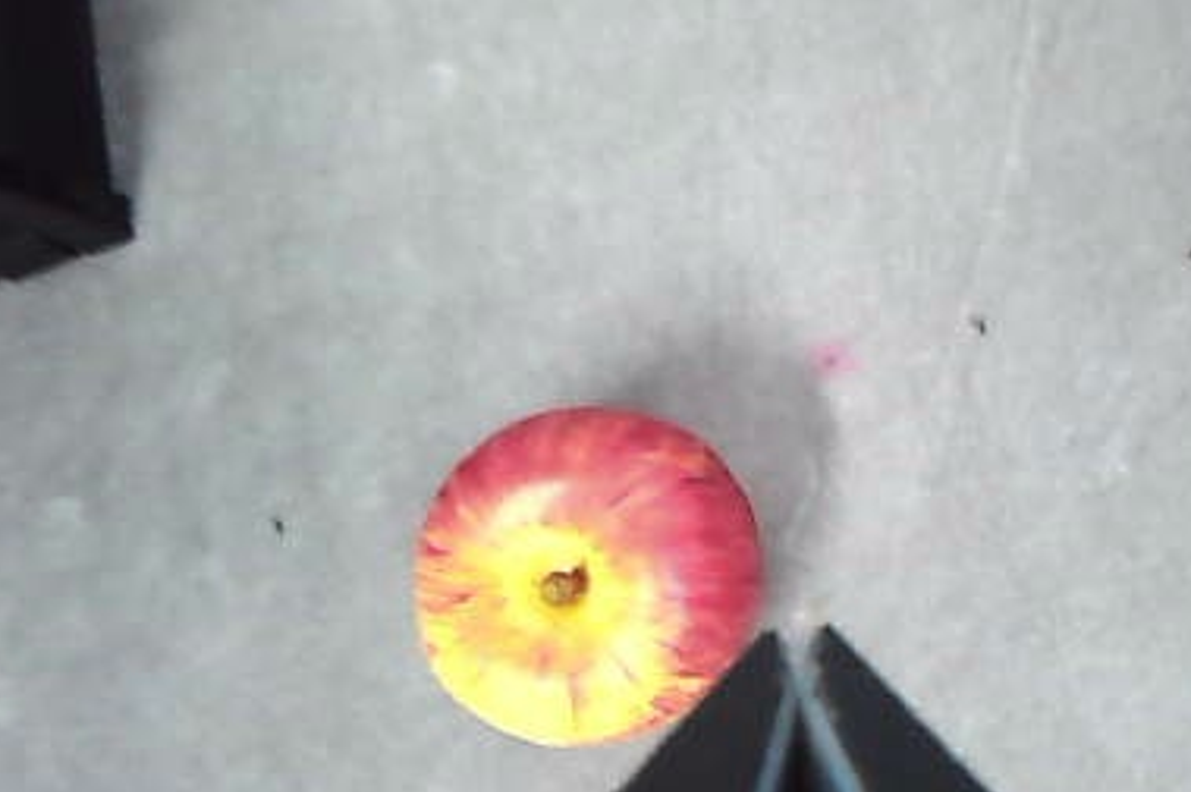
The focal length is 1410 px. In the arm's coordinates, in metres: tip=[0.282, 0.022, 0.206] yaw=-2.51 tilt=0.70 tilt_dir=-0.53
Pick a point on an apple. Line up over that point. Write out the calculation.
Apple: pixel (586, 576)
Spot straight below the gripper: (1075, 730)
Offset right in the image ≈ -0.093 m
Offset up in the image ≈ 0.029 m
Image right, in the arm's axes = (cos(yaw), sin(yaw)) = (cos(-2.51), sin(-2.51)) = (-0.807, -0.590)
Image up, in the arm's axes = (-sin(yaw), cos(yaw)) = (0.590, -0.807)
Move = offset right × image right + offset up × image up = -0.093 × (-0.807, -0.590) + 0.029 × (0.590, -0.807) = (0.092, 0.031) m
Goal = tip + move = (0.282, 0.022) + (0.092, 0.031) = (0.374, 0.053) m
Distance to move = √(0.092² + 0.031²) = 0.097 m
Lined up before the move (within 0.02 m)? 0.097 ≥ 0.02, so no
